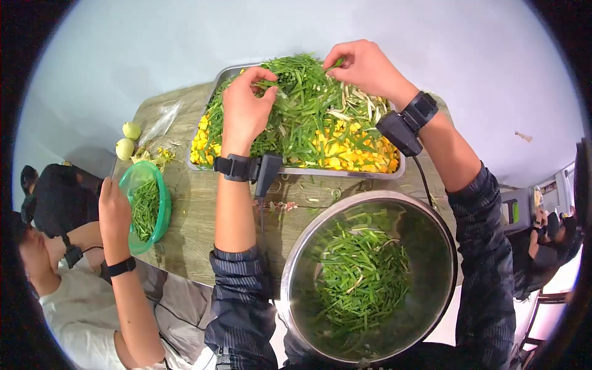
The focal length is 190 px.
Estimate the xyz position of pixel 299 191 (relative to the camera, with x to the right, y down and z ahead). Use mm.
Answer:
(-2, 9, 398)

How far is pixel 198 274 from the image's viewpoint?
0.361 meters

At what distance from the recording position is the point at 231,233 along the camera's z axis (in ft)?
0.876

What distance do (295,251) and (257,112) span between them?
0.202 m

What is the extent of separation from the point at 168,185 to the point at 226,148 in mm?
316

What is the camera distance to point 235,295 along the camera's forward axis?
0.248 meters

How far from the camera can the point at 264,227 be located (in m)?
0.378

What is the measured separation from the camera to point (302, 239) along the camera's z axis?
26.0cm

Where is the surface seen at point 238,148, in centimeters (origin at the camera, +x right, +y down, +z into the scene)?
(-8.3, -5.1, 24.3)

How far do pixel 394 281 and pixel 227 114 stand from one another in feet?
1.385

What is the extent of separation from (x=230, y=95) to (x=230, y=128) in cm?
4.9

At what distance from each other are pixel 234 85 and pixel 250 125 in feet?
0.224

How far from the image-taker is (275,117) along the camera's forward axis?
35.4 cm

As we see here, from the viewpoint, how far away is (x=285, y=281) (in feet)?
0.784

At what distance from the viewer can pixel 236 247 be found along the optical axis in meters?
0.270

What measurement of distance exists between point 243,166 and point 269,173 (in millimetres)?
45

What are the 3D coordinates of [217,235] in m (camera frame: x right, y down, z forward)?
(-0.131, 0.077, 0.273)

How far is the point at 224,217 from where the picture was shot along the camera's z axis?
10.35 inches
